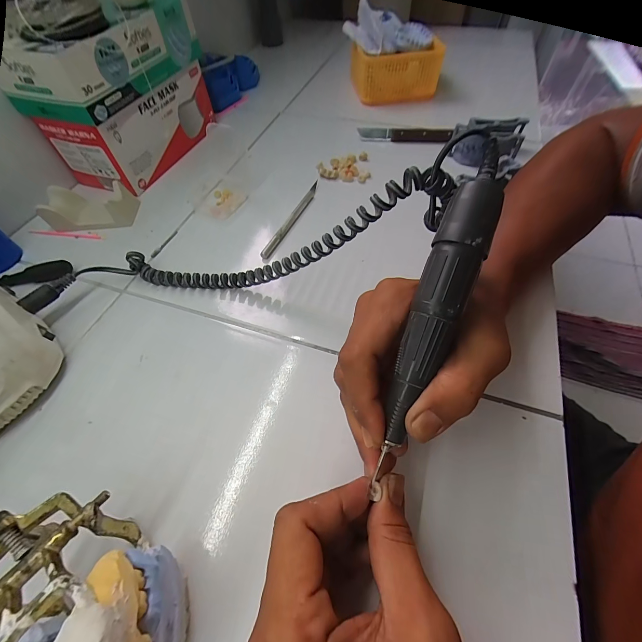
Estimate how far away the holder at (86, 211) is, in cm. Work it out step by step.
Endpoints: (36, 210), (140, 203)
Real size ≈ 12.5 cm
Size in pixels = √((140 - 36)² + (210 - 203)²) = 104 px
Focal length ≈ 300 px
Distance = focal length × real size / size in pixels = 300 × 12.5 / 104 = 36.1 cm
